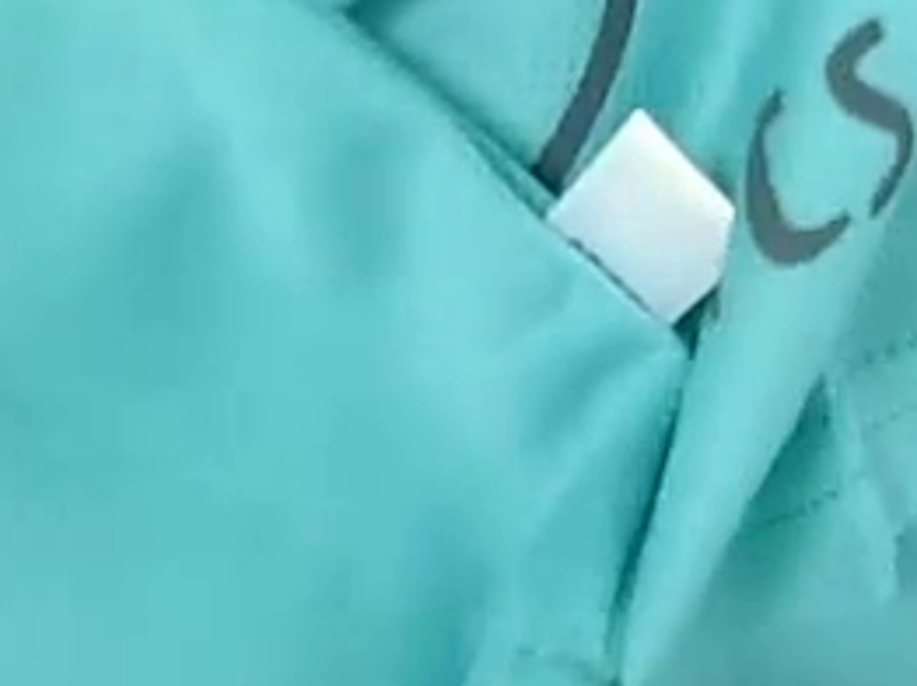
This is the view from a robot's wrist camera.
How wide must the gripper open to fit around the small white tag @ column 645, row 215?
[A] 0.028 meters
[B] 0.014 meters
B
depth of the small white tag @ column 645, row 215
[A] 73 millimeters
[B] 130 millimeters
B
